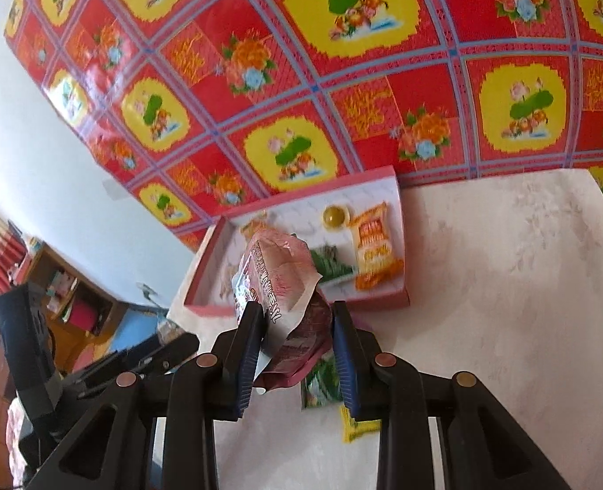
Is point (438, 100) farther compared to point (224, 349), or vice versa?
point (438, 100)

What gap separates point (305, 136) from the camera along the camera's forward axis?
301 mm

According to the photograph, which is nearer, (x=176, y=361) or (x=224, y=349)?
(x=224, y=349)

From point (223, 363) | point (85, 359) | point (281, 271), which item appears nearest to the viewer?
point (223, 363)

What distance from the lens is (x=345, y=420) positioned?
0.18 metres

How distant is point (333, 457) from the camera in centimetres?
17.1

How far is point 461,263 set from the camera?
8.91 inches

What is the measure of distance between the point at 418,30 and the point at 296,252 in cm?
22.5

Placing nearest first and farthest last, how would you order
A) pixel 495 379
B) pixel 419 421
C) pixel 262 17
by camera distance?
pixel 419 421 → pixel 495 379 → pixel 262 17

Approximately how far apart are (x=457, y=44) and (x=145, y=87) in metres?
0.36

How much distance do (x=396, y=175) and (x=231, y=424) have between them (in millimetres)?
342

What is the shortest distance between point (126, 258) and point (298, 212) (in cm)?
79.7

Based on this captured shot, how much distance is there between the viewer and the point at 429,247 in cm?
25.5

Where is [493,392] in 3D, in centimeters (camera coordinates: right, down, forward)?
(14.6, 11.3, 14.4)

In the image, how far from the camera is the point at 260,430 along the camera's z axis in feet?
0.70

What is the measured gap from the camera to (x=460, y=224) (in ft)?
0.82

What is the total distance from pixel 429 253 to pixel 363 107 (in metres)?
0.17

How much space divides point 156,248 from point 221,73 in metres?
0.60

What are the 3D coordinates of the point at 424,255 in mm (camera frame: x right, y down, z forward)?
(124, 11, 253)

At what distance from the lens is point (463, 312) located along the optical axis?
19.8cm

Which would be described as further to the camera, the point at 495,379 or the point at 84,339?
the point at 84,339

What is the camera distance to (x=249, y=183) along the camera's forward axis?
1.268 ft

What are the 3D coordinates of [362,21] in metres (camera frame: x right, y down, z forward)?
(0.056, -0.199, 0.177)
